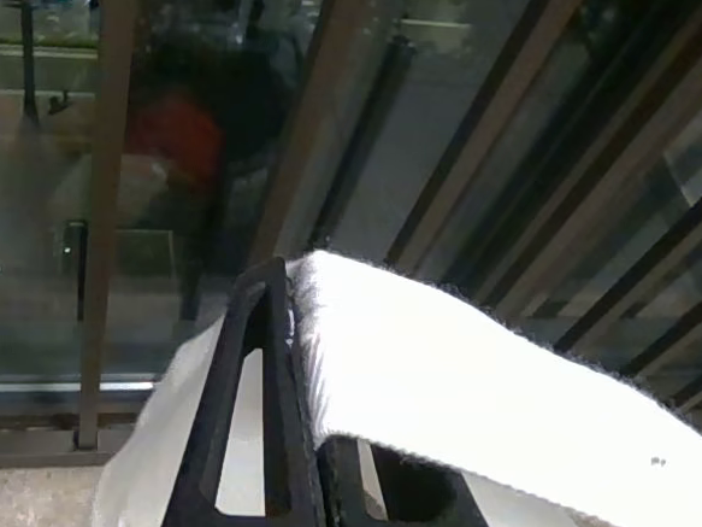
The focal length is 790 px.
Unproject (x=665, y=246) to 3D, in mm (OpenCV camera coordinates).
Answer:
(286, -14, 783)

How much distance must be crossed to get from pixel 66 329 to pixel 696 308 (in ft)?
2.18

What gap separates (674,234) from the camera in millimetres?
776

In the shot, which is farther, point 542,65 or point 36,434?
point 36,434

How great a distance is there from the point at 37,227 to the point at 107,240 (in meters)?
0.06

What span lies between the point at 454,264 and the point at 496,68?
26.0 centimetres

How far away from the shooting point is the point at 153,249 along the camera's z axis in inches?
26.53

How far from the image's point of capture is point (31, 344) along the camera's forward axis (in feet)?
2.48

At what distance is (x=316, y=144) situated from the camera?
0.61m

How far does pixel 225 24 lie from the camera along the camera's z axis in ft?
1.67

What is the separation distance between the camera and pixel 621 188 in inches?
27.38

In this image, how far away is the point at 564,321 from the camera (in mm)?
874

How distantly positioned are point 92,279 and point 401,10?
13.33 inches

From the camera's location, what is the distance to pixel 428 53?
567 millimetres

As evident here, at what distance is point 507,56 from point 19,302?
18.34 inches

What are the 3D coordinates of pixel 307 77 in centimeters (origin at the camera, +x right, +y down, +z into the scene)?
(-3.2, -12.6, 54.7)

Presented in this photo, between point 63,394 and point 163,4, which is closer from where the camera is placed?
point 163,4

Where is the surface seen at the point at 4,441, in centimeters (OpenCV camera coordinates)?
(-41.1, 21.1, 87.2)

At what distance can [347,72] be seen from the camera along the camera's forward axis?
0.56m

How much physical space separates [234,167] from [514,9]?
0.23 m

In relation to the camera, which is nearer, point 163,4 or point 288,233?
point 163,4
